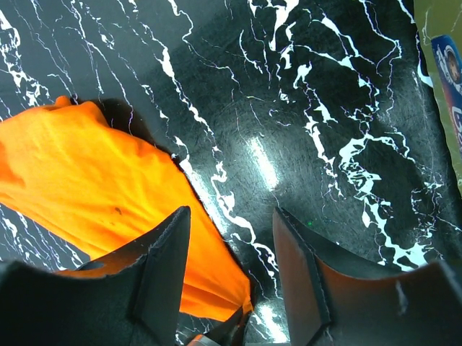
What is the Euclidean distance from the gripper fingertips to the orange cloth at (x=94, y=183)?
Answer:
0.27 m
